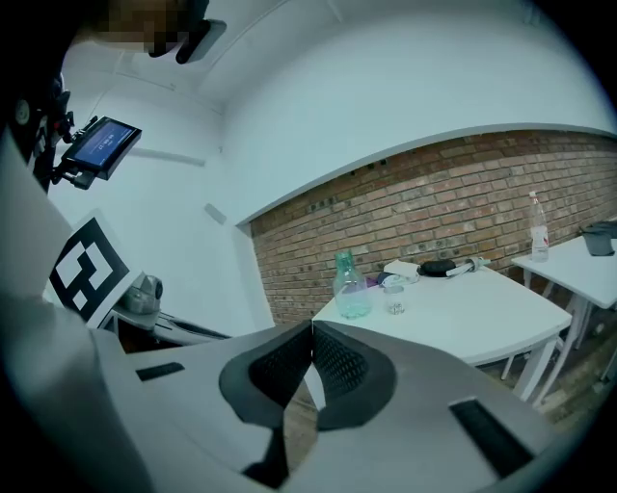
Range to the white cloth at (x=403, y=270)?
From where the picture was taken, the white cloth at (x=403, y=270) is about 634 mm away.
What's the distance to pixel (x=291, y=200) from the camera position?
Pixel (x=291, y=200) lies at roughly 1067 mm from the camera.
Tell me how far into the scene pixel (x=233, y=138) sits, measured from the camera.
The range from the camera to pixel (x=233, y=138) is 1181 mm.
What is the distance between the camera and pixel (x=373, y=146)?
From the lens, pixel (x=373, y=146) is about 605 mm away.
